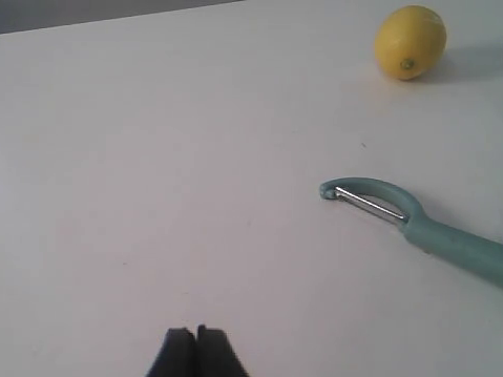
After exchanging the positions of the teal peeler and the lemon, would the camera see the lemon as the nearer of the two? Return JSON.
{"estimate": "yes"}
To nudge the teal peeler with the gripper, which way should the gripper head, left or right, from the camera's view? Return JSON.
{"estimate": "right"}
